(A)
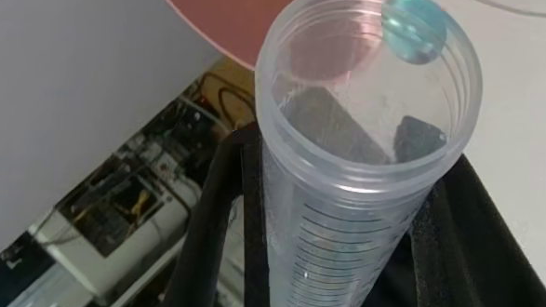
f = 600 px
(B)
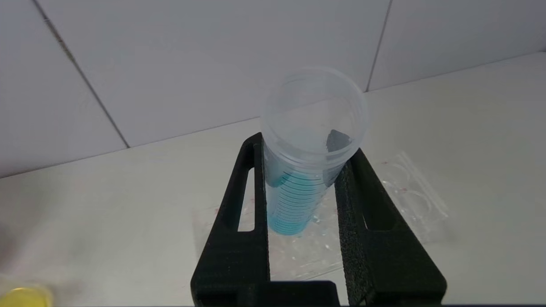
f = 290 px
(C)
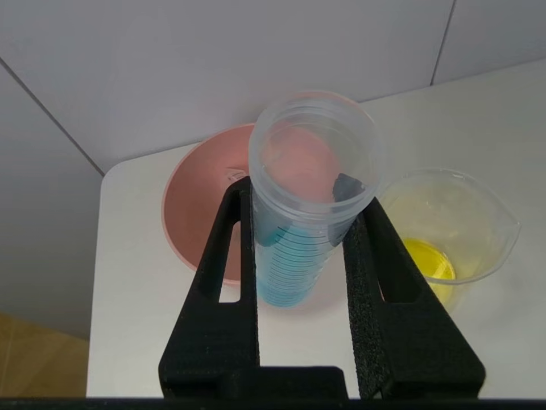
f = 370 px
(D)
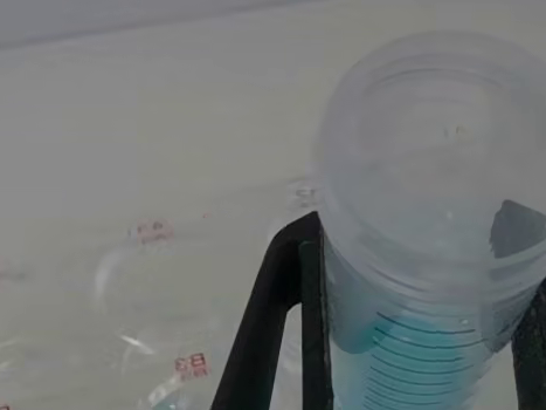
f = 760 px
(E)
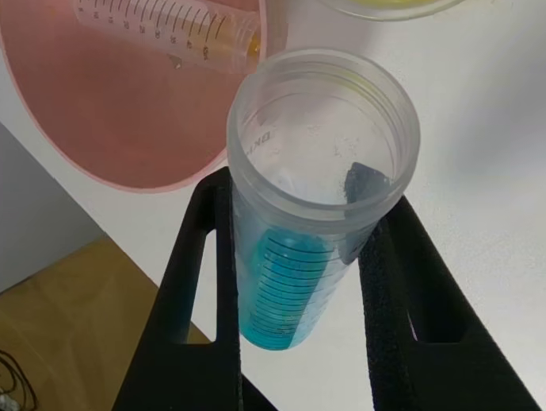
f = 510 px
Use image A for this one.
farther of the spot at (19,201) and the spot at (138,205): the spot at (138,205)
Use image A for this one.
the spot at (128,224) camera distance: 2.69 m
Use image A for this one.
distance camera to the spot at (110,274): 2.64 m
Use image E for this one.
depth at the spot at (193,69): 0.28 m
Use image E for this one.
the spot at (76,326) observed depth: 1.71 m
